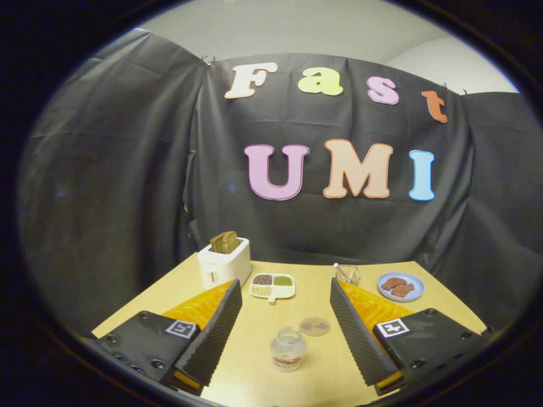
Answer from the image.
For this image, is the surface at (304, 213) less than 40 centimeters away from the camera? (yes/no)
No
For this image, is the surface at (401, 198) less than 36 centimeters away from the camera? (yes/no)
No
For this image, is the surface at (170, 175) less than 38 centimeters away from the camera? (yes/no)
No
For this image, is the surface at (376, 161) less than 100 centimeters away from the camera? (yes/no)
Yes
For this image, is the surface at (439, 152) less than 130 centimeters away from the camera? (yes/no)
Yes
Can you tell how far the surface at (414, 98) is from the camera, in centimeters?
67.3 centimeters
